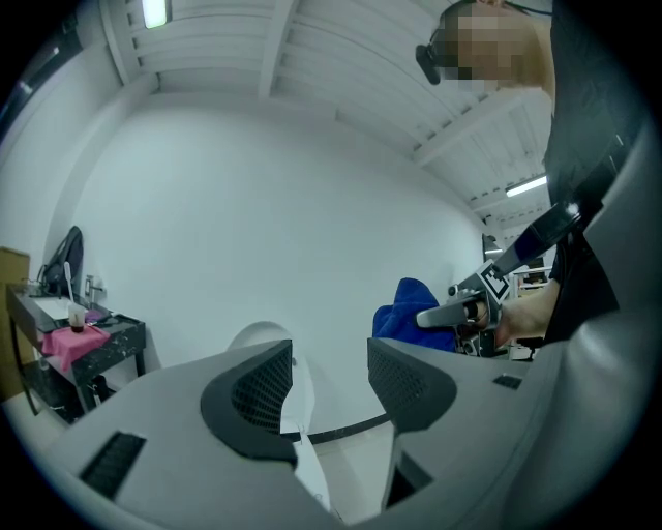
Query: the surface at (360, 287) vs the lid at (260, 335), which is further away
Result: the surface at (360, 287)
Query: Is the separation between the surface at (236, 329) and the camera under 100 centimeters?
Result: yes
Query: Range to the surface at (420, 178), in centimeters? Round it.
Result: approximately 146 centimeters
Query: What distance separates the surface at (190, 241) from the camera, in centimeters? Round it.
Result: approximately 68 centimeters
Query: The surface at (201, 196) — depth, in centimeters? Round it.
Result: approximately 72 centimeters
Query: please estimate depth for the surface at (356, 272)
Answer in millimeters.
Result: approximately 924 millimeters
